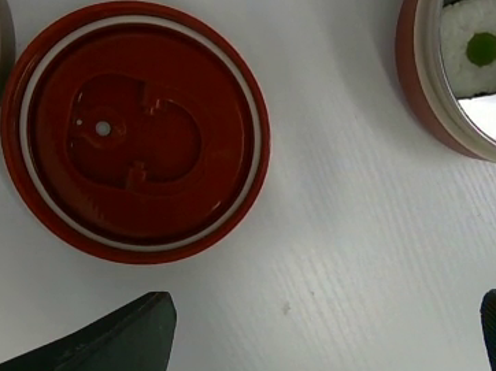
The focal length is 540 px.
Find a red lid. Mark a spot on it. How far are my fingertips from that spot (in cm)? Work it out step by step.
Where the fingertips would meet: pixel (322, 305), depth: about 14.9 cm
Red lid: pixel (137, 126), depth: about 24.9 cm
Ahead = object depth - fingertip depth = 24.9 - 14.9 = 10.0 cm
Right of the fingertips: about -8.6 cm
Down from the fingertips: about -7.0 cm
Total distance = sqrt(ahead^2 + right^2 + down^2) = sqrt(10.0^2 + (-8.6)^2 + (-7.0)^2) = 14.9 cm
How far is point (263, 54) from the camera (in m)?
0.257
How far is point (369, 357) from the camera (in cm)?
29.8
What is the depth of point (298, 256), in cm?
28.0
